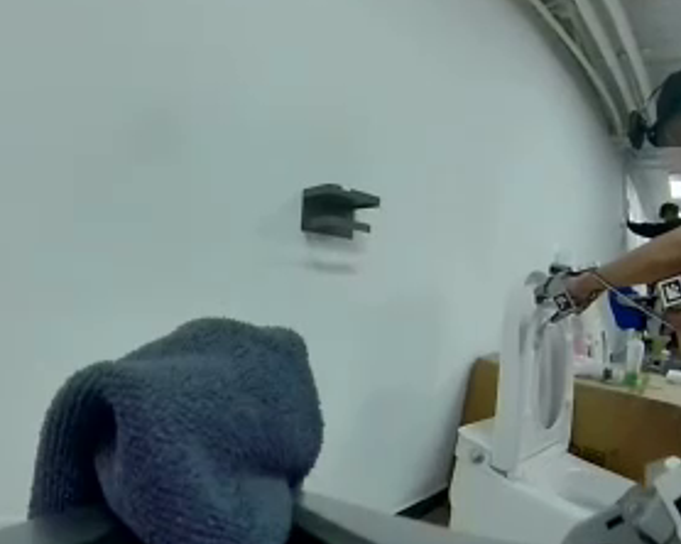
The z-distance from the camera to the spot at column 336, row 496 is 100.4 centimetres.
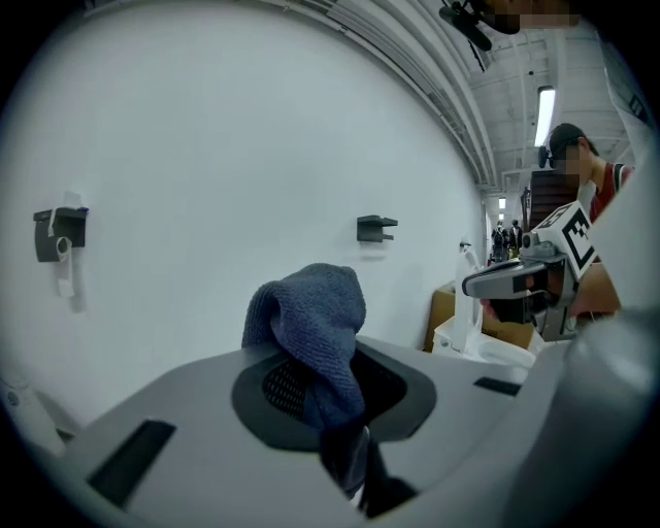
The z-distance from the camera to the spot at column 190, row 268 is 33.6 centimetres.
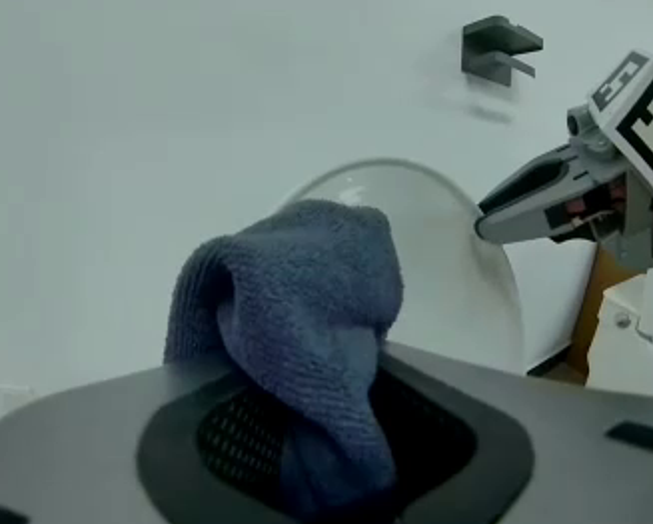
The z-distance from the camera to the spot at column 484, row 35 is 45.1 centimetres.
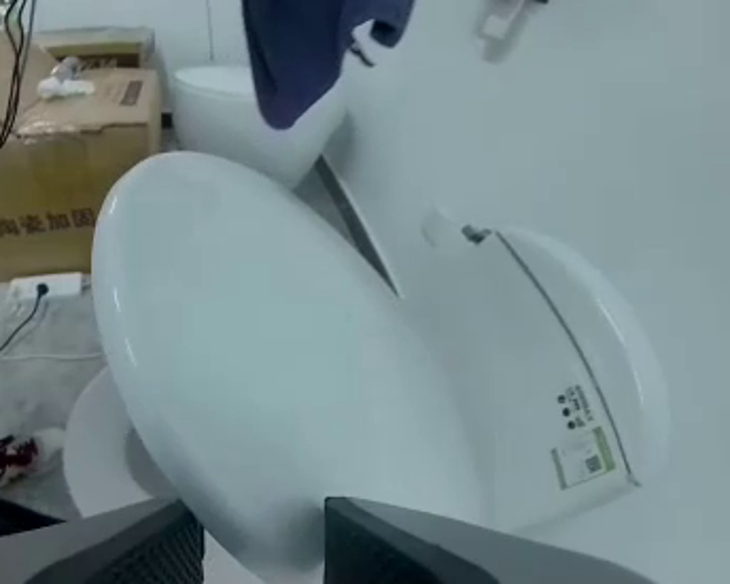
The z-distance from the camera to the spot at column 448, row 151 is 94.3 centimetres.
